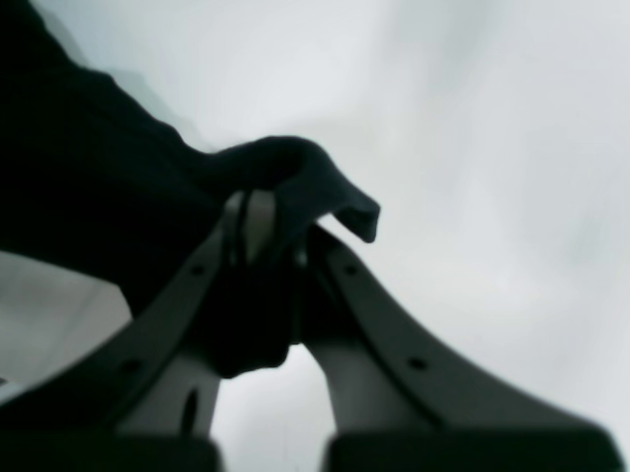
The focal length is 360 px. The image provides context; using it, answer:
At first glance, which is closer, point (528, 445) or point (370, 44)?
point (528, 445)

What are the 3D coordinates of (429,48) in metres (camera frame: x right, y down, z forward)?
(0.069, -0.115, 0.229)

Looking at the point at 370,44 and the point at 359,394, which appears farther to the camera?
the point at 370,44

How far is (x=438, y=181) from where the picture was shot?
0.792 ft

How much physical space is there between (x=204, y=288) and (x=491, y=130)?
0.735ft

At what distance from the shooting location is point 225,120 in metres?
0.225

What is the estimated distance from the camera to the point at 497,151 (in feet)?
0.789

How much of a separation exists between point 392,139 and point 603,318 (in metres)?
0.181

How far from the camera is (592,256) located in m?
0.250

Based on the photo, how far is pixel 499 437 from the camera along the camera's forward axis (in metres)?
0.040

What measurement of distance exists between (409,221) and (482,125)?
0.241 ft

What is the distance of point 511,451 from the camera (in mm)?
42

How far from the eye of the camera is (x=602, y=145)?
0.243 m

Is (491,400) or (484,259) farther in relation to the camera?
(484,259)

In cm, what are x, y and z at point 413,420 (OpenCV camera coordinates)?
(1.4, 2.7, 5.4)

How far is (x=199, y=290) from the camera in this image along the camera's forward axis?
0.254ft

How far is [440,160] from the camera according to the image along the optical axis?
240 millimetres

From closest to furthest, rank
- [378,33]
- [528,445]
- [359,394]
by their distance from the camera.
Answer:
[528,445] → [359,394] → [378,33]

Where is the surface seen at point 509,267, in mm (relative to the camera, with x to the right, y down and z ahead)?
(125, 21, 249)

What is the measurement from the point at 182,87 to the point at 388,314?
21.2 centimetres

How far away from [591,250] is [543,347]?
7.0 cm

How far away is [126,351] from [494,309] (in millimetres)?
245

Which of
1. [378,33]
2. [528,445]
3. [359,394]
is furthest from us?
[378,33]
